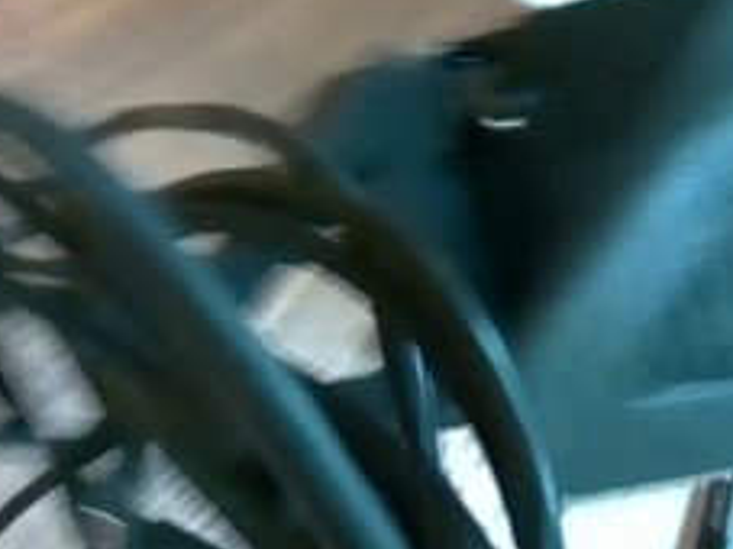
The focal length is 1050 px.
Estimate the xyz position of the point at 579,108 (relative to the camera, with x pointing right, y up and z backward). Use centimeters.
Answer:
(2.9, 2.2, -13.9)

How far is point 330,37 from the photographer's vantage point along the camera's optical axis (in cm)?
49.7

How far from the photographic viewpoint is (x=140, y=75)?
0.426 metres

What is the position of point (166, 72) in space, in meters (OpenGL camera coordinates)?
(-0.074, 0.077, -0.434)

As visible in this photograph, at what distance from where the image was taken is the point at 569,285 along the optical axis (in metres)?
0.094

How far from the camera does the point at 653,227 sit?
0.101 m

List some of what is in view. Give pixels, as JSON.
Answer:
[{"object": "cables", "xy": [289, 385]}]

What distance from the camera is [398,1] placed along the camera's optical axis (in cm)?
53.8

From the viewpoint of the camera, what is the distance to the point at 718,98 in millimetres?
105

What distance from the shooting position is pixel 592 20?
0.144 metres

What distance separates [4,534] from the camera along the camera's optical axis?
0.317 meters
